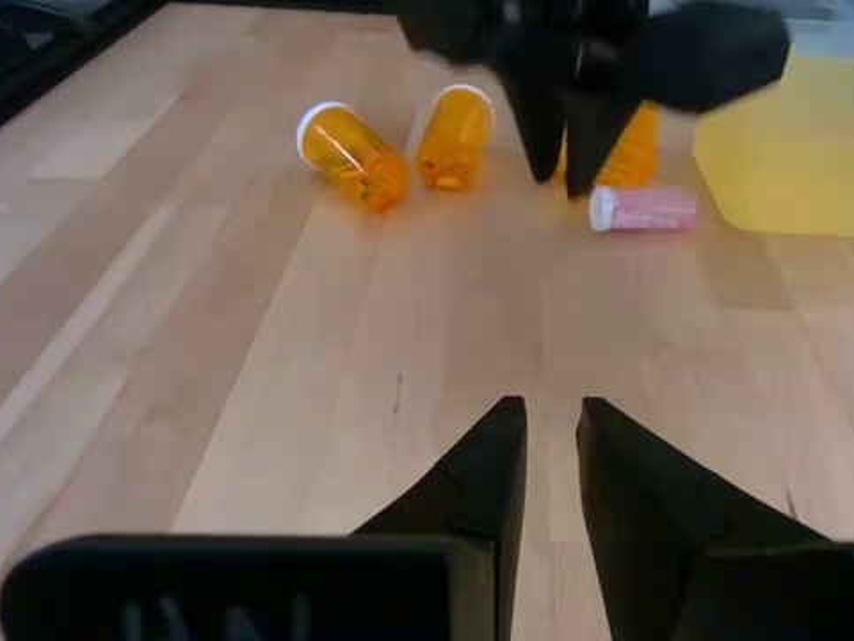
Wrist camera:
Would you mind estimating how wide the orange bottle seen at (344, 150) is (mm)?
40 millimeters
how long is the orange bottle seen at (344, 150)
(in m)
0.079 meters
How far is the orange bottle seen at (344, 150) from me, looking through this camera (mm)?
349 millimeters
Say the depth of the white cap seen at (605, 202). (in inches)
13.3 inches
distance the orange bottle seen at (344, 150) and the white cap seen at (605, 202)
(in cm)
16.1 centimeters
